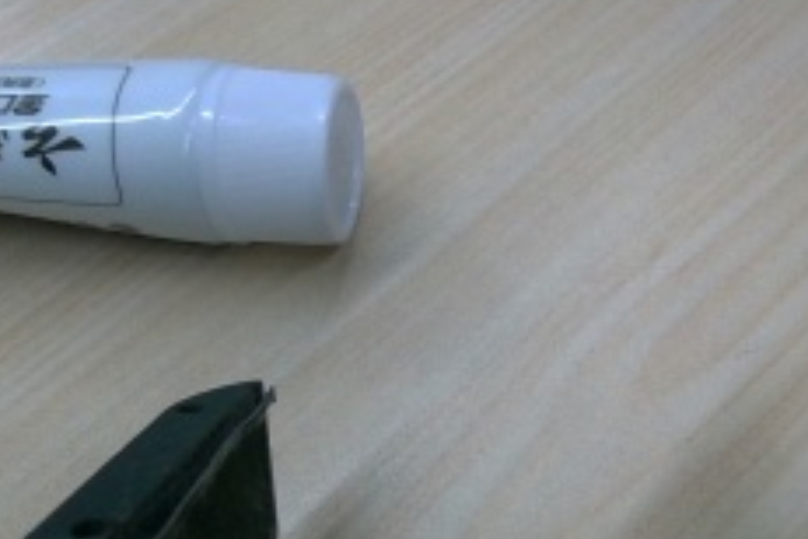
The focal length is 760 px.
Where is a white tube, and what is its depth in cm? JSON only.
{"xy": [173, 148], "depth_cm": 11.2}
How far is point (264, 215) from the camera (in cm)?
11.8
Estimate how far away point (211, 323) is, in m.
0.128
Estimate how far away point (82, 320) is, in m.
0.129
